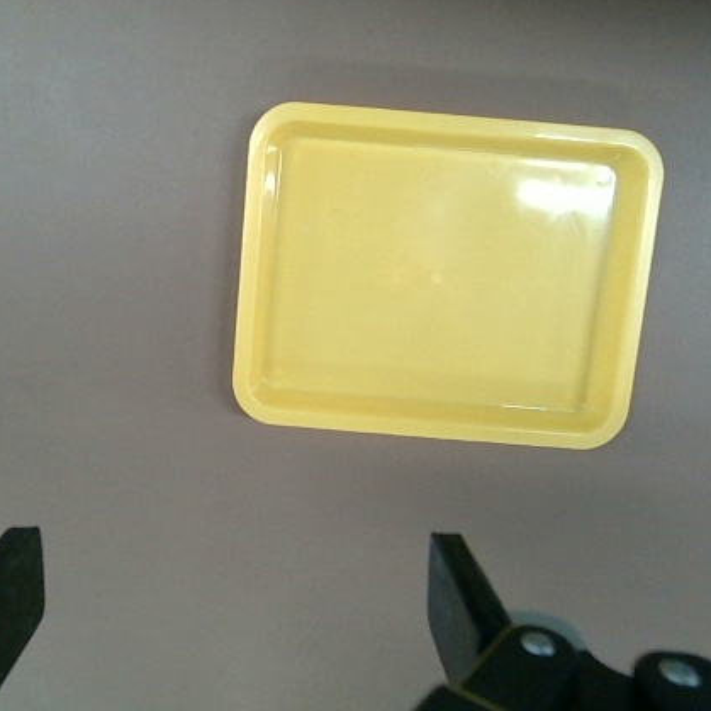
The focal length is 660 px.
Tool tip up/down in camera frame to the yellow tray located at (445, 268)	Up.
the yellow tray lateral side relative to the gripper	Right.
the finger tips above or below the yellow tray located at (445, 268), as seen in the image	Below.
